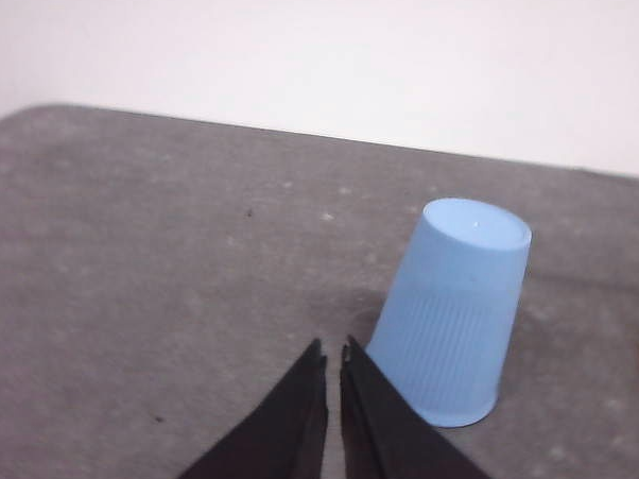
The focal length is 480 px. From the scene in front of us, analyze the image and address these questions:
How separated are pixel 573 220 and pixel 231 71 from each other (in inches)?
19.10

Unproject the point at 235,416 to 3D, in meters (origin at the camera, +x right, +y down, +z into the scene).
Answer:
(-0.045, 0.096, 0.262)

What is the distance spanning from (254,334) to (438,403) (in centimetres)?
12.6

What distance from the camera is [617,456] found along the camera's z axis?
26.9cm

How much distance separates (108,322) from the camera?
1.037ft

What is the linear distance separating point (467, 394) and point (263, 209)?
283 millimetres

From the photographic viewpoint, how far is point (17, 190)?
18.00 inches

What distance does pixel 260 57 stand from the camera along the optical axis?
66.8 centimetres

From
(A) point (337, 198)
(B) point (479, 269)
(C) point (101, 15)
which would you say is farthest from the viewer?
(C) point (101, 15)

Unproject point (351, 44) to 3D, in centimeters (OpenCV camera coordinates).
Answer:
(4.4, -26.5, 65.4)

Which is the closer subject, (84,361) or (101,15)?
(84,361)

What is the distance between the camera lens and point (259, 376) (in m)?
0.290

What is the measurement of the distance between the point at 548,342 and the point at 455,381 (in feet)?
0.427

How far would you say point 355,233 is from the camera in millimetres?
467

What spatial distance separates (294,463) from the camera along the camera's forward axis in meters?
0.064

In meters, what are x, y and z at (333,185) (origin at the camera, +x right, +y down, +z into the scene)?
(0.017, -0.064, 0.564)

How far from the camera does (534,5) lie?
0.623 m

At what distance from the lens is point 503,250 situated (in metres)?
0.234

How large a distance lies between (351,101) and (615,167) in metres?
0.419

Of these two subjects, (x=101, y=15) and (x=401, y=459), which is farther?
(x=101, y=15)

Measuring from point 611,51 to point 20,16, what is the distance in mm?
797

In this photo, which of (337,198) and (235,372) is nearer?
(235,372)

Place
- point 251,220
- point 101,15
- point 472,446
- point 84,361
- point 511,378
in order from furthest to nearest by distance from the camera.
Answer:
point 101,15 → point 251,220 → point 511,378 → point 84,361 → point 472,446
